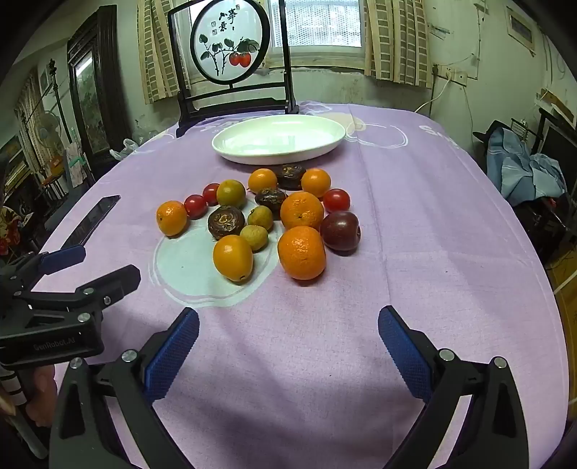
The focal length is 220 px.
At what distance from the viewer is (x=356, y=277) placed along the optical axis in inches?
7.48

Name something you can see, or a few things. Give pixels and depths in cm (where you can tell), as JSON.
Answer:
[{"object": "black phone", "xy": [92, 219]}, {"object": "empty white oval plate", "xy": [231, 150]}, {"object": "round painted screen", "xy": [229, 44]}, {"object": "dark plum", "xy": [340, 231], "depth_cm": 19.3}]

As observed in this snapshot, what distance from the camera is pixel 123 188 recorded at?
36.3cm

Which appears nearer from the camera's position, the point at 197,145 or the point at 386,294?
the point at 386,294

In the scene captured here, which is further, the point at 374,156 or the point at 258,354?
the point at 374,156

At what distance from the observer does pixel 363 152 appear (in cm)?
35.2

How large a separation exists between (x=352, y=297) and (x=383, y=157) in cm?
27.3

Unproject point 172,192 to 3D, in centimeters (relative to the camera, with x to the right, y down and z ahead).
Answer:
(-19.3, -8.8, 32.0)

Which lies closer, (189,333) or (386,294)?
(189,333)

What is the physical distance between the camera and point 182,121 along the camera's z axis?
21.92 inches

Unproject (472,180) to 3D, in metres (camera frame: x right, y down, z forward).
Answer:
(0.330, -0.117, 0.289)

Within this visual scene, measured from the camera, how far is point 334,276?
0.193 m

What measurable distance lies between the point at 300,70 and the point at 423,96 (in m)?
0.664

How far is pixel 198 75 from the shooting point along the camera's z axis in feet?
3.088

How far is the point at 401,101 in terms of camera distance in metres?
0.887

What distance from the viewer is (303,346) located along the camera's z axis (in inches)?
6.01

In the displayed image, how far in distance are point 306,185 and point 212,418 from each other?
0.256 meters

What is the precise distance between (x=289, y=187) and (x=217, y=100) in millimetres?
1188
